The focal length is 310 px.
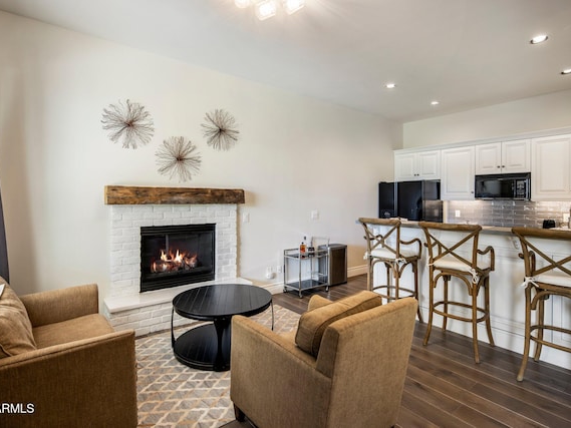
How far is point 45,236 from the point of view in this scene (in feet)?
9.45

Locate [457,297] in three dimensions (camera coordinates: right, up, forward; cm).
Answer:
(177, -86, 318)

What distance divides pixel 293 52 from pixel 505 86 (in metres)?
3.19

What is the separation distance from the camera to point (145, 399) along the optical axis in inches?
82.9

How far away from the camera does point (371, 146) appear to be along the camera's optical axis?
5.94 m

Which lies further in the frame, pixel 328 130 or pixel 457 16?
pixel 328 130

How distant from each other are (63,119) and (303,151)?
10.2 feet

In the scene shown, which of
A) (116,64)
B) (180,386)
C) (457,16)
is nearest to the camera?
(180,386)

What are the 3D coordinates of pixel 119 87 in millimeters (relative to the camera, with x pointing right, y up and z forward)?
(-1762, 1344, 3246)

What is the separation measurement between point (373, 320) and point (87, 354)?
53.6 inches

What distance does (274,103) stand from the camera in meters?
4.50

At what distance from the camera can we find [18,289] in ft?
9.12

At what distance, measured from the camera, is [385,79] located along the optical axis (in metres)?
4.16

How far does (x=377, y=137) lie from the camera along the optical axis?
19.9 ft

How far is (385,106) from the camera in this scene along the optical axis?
542 cm

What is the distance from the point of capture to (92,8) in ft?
8.58

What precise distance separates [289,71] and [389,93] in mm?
1772

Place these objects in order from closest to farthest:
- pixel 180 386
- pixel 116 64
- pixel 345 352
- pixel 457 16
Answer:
1. pixel 345 352
2. pixel 180 386
3. pixel 457 16
4. pixel 116 64

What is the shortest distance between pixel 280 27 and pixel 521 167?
4230 millimetres

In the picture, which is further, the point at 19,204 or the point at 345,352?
the point at 19,204

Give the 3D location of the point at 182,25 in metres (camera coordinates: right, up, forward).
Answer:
(-0.97, 1.76, 2.85)

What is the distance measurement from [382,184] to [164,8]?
4.68m

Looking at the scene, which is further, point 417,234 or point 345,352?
point 417,234
